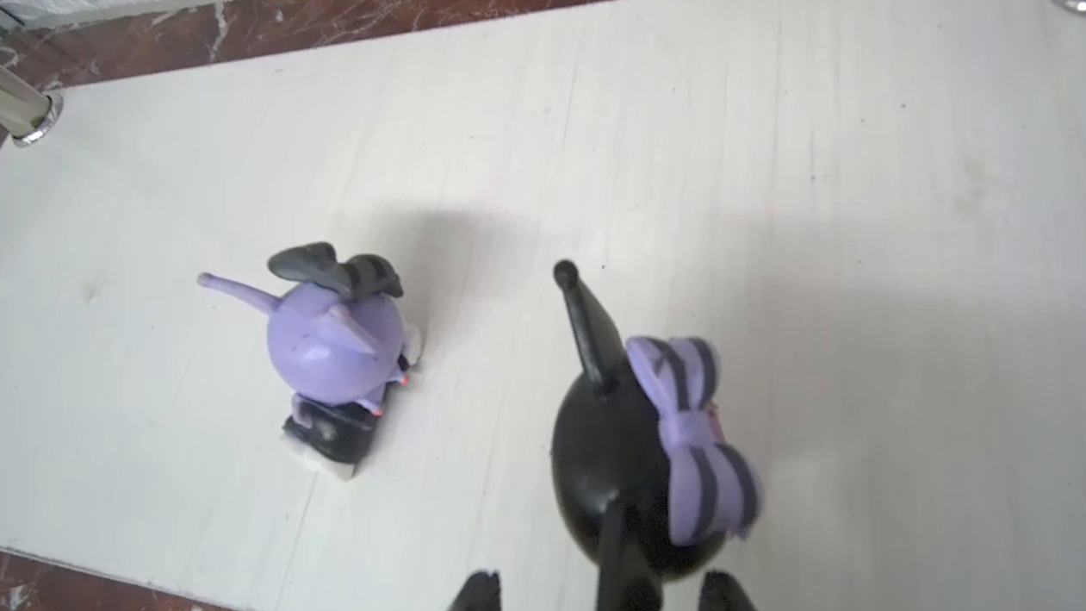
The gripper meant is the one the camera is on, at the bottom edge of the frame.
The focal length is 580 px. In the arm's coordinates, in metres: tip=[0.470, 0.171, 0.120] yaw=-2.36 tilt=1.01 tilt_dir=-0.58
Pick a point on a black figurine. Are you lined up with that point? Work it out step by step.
Black figurine: at (598, 452)
Spot straight below the gripper: (655, 604)
Gap right in the image ≈ 0.003 m
Gap up in the image ≈ 0.019 m
Image right, in the arm's axes = (cos(yaw), sin(yaw)) = (cos(-2.36), sin(-2.36)) = (-0.710, -0.704)
Image up, in the arm's axes = (-sin(yaw), cos(yaw)) = (0.704, -0.710)
Move = gap right × image right + gap up × image up = 0.003 × (-0.710, -0.704) + 0.019 × (0.704, -0.710) = (0.011, -0.016) m
New position = tip + move = (0.470, 0.171) + (0.011, -0.016) = (0.481, 0.155) m
Length of the move = √(0.011² + (-0.016)²) = 0.019 m
Lined up (within 0.02 m)? 0.019 < 0.02, so yes
